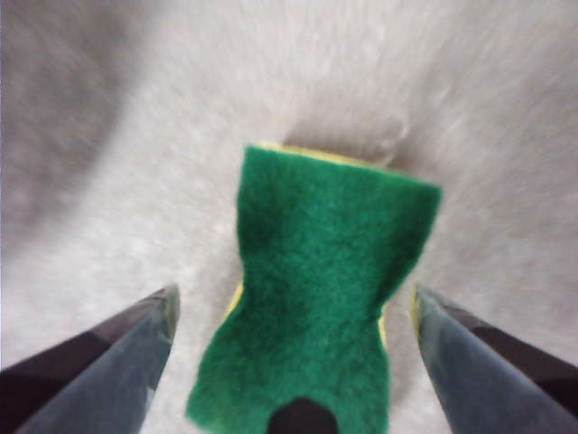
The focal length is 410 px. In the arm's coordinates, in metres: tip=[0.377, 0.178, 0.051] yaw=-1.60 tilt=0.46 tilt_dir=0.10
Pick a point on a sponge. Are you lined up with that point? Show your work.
Sponge: pixel (320, 306)
Spot straight below the gripper: (295, 294)
Offset right in the picture ≈ 0.008 m
Offset up in the picture ≈ -0.004 m
Picture right, in the arm's axes = (cos(yaw), sin(yaw)) = (cos(-1.60), sin(-1.60)) = (-0.029, -1.000)
Picture up, in the arm's axes = (-sin(yaw), cos(yaw)) = (1.000, -0.029)
Move = offset right × picture right + offset up × picture up = 0.008 × (-0.029, -1.000) + (-0.004) × (1.000, -0.029) = (-0.004, -0.008) m
Target = tip + move = (0.377, 0.178) + (-0.004, -0.008) = (0.373, 0.170) m
Distance to move = √((-0.004)² + (-0.008)²) = 0.009 m
Lined up (within 0.02 m)? 0.009 < 0.02, so yes
